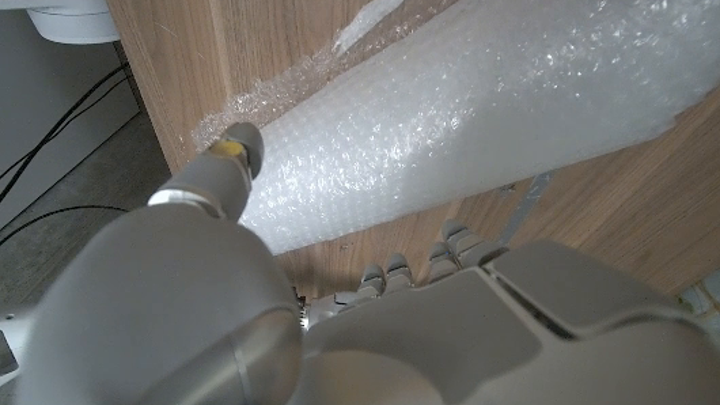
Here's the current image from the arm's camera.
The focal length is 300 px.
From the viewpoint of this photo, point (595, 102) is 17.4 cm away.
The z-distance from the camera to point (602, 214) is 38.5 cm.
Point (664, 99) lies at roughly 16.8 cm from the camera.
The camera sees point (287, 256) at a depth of 54.9 cm.
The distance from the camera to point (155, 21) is 29.8 cm.
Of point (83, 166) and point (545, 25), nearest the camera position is point (545, 25).
